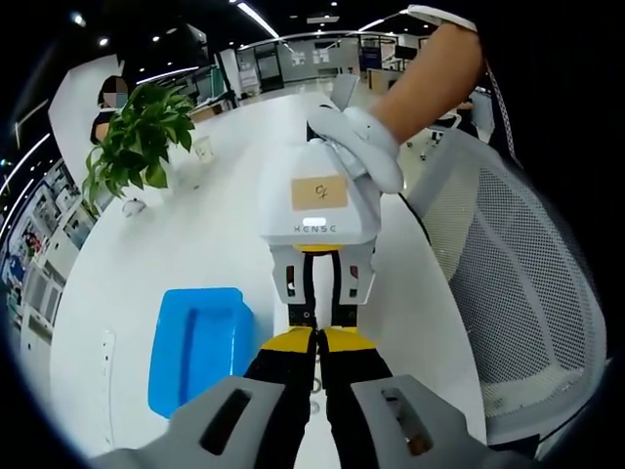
> In terms of depth, which comes first from the camera: the spot at (453, 197) or the spot at (428, 90)?
spot at (428, 90)
> Say the depth of the spot at (286, 213). (Unit: centimetres) Leave out the unit.
9.2
> which of the spot at (432, 255) and the spot at (459, 376) does the camera see from farther away
spot at (432, 255)
> Compare the spot at (374, 95) with the spot at (183, 245): which one is closer to the camera?
spot at (183, 245)
> Calculate the distance from the spot at (286, 213) to the spot at (459, 376). (Unit: centimetres) Leave out the unit.
25.0
> Let me check the distance from the spot at (453, 197) to the spot at (432, 255). (Unit: centimetres) Leave out the unit.
10.0
> How far from the spot at (374, 95) is the spot at (183, 245), in centimetres? Leave out the unit.
462.7
